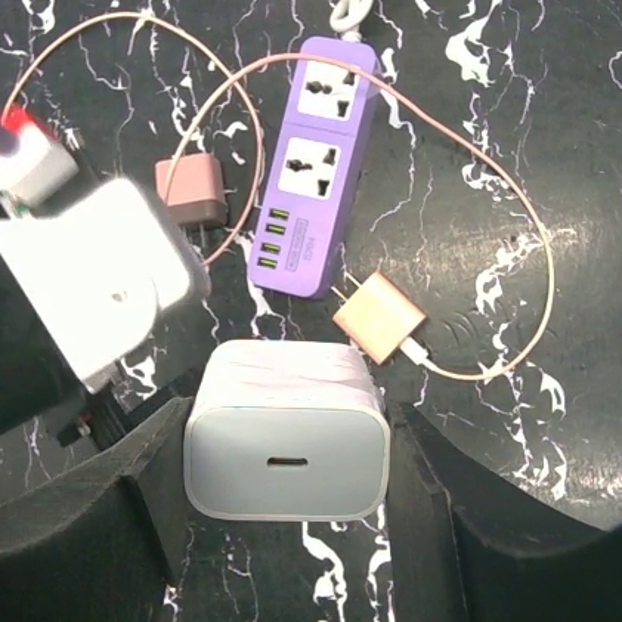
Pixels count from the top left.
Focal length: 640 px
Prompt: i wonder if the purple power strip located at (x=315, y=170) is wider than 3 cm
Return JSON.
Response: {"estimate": true}

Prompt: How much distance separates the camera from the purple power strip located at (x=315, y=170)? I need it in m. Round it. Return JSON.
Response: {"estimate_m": 0.40}

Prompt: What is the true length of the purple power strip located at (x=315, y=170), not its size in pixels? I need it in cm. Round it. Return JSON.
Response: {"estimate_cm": 14}

